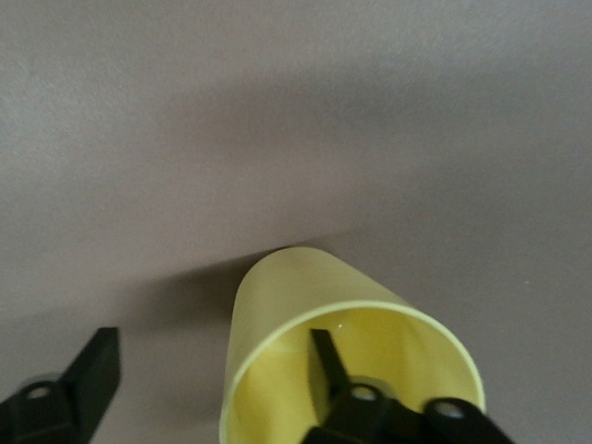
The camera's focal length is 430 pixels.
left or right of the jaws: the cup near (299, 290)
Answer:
Right.
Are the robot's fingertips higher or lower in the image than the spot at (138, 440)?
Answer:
Higher.
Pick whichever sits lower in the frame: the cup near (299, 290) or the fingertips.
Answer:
The fingertips.
